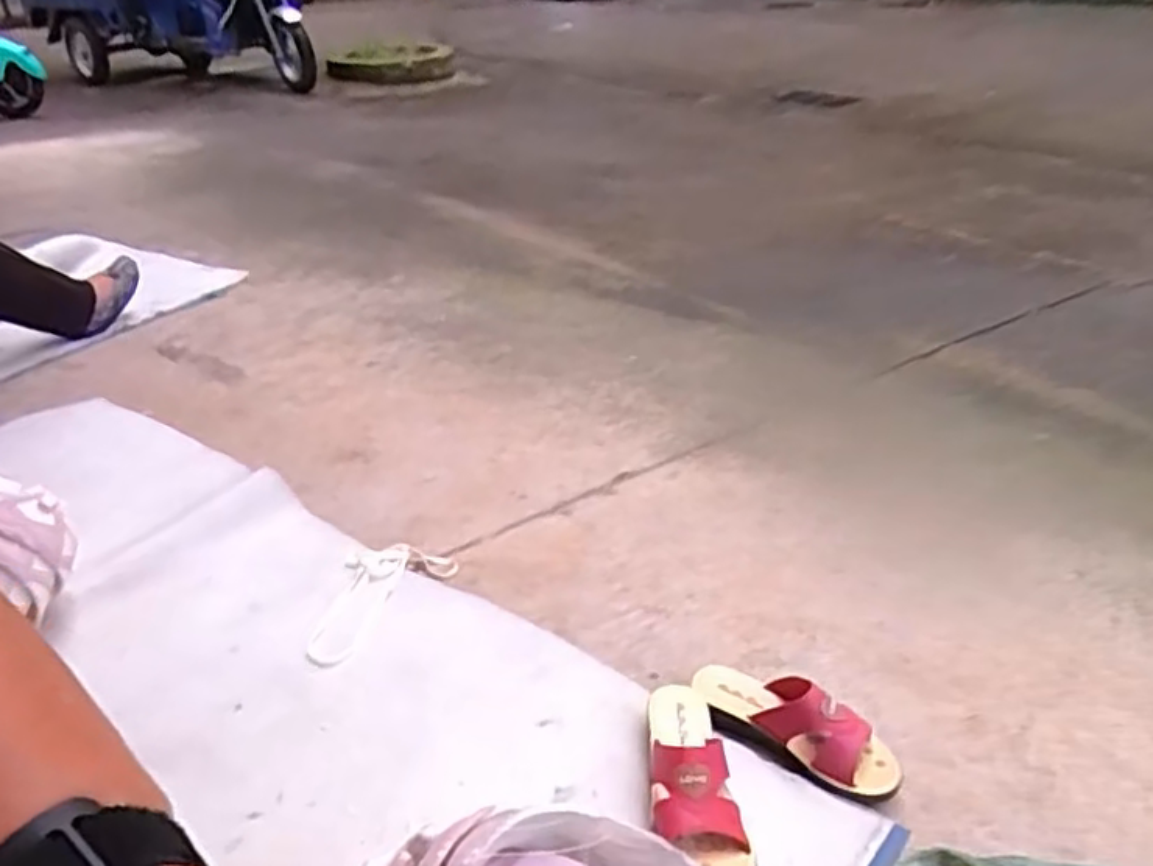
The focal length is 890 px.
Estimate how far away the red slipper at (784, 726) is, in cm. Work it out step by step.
Edges: (698, 670), (902, 784)
Actual size parallel to the image plane: about 24.8 cm
Apparent size = sqrt((902 - 698)^2 + (784 - 670)^2) = 234 px
Depth = focal length * actual size / apparent size = 890 * 24.8 / 234 = 94.3 cm
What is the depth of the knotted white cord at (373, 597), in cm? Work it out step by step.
Edges: (312, 664), (447, 557)
Actual size parallel to the image plane: about 22.9 cm
Apparent size = sqrt((447 - 312)^2 + (664 - 557)^2) = 172 px
Depth = focal length * actual size / apparent size = 890 * 22.9 / 172 = 118.5 cm
